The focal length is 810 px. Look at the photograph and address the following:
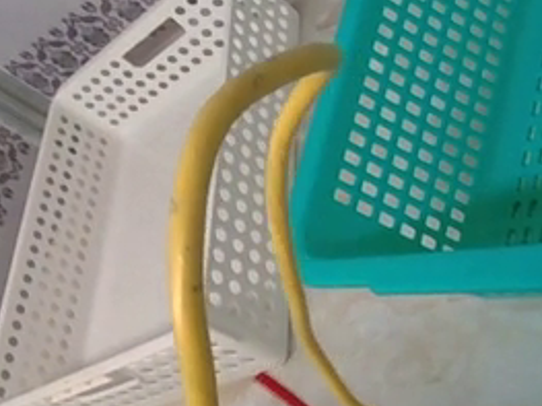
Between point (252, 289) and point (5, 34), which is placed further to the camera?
point (5, 34)

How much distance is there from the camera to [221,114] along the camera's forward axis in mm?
88

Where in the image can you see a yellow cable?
(198, 301)

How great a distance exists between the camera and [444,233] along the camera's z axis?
1.387ft

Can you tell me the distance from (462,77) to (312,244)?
14.2cm

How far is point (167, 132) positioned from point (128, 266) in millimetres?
132

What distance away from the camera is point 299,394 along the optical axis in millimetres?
476

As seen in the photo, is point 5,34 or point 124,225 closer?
point 124,225

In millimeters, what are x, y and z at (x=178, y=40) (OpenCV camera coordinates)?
(-81, -138, 701)

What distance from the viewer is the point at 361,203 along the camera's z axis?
399 millimetres

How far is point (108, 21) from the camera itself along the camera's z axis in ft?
2.538

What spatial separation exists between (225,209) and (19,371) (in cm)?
24.8

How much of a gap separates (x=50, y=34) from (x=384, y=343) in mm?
513

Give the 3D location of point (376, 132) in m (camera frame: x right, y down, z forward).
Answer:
(0.050, -0.034, 0.413)

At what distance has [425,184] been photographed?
42.2 centimetres

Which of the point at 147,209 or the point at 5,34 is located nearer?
the point at 147,209

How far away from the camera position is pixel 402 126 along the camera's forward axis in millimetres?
424

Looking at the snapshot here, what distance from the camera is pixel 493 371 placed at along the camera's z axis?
397 millimetres
